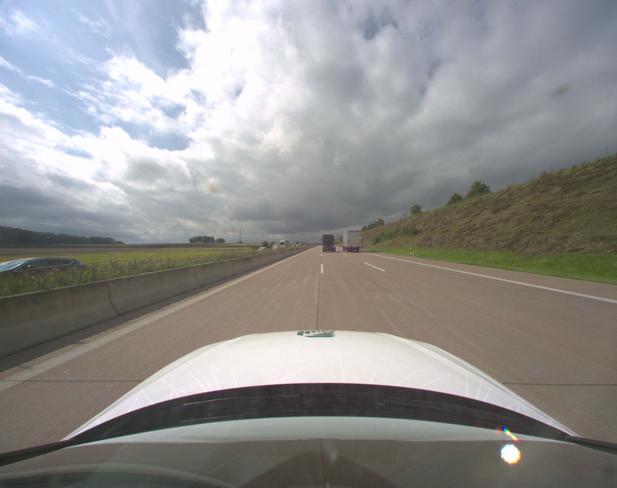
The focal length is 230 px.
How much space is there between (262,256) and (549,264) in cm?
1886

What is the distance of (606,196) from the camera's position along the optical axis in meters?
16.8

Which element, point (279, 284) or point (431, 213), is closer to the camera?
point (279, 284)

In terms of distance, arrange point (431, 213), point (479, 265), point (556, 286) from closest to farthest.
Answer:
point (556, 286) < point (479, 265) < point (431, 213)

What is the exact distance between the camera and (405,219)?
7256 centimetres

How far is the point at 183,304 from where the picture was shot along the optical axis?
19.7 feet

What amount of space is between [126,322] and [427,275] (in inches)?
439

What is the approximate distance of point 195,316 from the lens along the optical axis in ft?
16.5

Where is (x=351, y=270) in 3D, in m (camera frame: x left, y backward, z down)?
(-2.22, -13.08, 1.57)

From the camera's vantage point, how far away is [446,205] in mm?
49647

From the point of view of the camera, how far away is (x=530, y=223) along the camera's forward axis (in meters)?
20.4

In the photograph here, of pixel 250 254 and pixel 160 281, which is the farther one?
pixel 250 254

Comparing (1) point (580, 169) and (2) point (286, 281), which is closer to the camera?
(2) point (286, 281)

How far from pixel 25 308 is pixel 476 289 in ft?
34.4

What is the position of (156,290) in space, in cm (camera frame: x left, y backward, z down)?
(444, -654, 133)

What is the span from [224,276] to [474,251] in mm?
22968

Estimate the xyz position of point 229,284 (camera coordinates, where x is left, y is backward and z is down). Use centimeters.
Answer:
(327, -908, 162)

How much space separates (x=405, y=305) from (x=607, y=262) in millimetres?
13978

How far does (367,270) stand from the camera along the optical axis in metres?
13.1

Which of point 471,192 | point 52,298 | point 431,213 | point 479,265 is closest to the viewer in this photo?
point 52,298

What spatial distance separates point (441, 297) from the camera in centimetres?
634

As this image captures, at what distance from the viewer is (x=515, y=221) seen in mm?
22585

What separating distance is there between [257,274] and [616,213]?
73.2 feet
